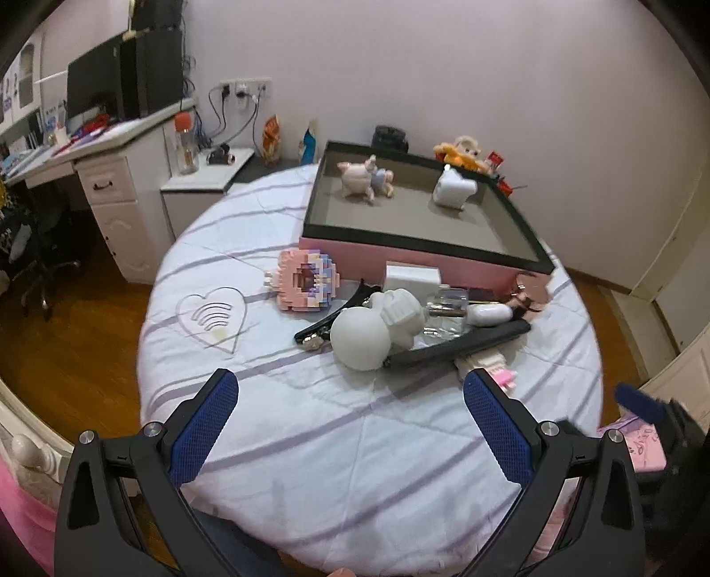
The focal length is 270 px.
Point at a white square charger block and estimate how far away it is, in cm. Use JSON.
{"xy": [412, 278], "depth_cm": 23.0}
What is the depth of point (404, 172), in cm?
39.9
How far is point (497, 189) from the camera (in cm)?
36.9
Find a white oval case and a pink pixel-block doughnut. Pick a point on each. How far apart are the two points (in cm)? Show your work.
White oval case: at (488, 314), depth ≈ 22.4 cm
Pink pixel-block doughnut: at (304, 284), depth ≈ 22.4 cm
Offset across the image ≈ 16.5 cm
Depth offset = 22.4 − 22.4 = 0.0 cm
Total distance = √(offset across the image² + depth offset²) = √(16.5² + 0.0²) = 16.5 cm
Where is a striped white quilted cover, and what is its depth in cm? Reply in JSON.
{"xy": [355, 444], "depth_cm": 16.3}
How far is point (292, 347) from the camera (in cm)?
20.5
